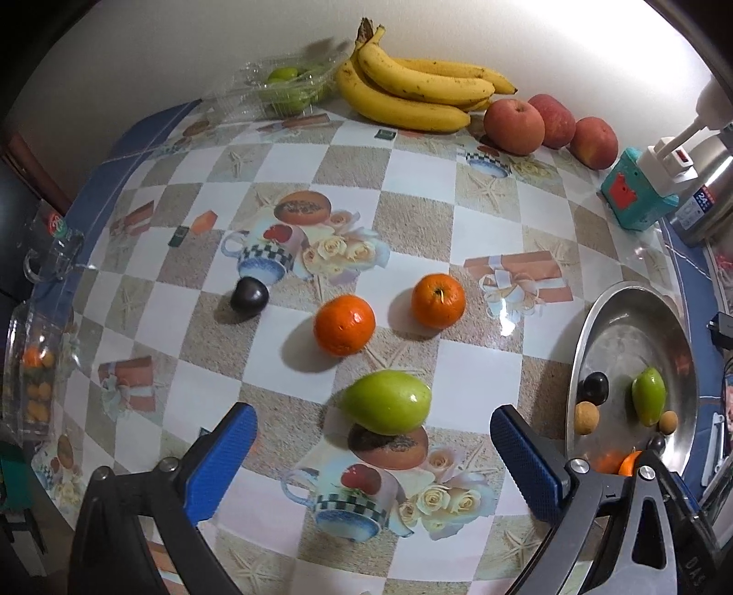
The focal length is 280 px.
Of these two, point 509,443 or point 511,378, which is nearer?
point 509,443

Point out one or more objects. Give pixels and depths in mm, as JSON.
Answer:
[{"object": "green mango", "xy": [387, 402], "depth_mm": 150}, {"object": "desk", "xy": [481, 362], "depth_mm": 189}]

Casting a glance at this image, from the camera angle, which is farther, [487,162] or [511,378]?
[487,162]

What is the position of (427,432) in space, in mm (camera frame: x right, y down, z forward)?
(38, 74, 176)

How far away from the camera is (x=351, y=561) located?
146 millimetres

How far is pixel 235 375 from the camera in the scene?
189 mm

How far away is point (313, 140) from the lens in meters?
0.259

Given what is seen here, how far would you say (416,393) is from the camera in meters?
0.153

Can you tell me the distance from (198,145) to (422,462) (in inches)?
17.39

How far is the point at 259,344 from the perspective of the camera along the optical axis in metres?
0.196

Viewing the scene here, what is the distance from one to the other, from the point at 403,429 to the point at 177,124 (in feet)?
1.857

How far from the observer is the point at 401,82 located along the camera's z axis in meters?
0.219

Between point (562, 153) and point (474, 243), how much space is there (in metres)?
0.250

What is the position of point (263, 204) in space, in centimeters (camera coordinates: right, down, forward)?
(-10.1, -11.0, 23.4)

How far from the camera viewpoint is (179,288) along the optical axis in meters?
0.212

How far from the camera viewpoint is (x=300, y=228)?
22.5 cm

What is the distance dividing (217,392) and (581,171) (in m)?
0.475

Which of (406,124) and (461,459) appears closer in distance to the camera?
(461,459)
